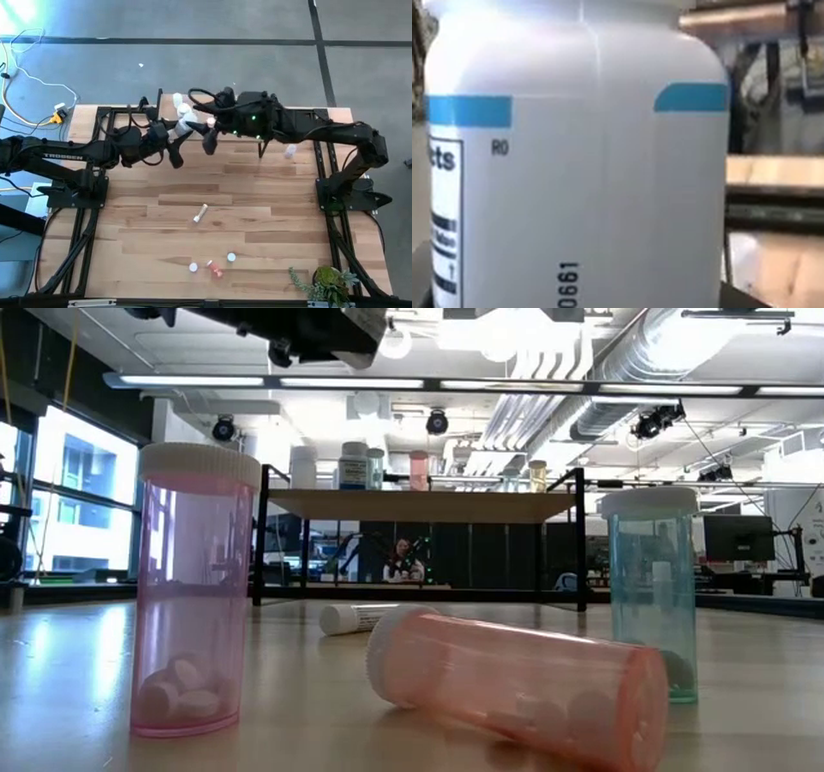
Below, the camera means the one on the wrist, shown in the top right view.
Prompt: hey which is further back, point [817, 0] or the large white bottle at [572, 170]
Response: Point [817, 0]

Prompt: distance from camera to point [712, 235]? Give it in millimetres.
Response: 76 millimetres

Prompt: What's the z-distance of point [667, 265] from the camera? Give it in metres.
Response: 0.07 metres

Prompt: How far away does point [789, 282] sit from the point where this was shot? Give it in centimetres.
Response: 58 centimetres

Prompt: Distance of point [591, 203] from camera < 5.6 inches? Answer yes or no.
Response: Yes

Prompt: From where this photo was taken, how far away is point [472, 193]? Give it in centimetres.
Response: 7 centimetres

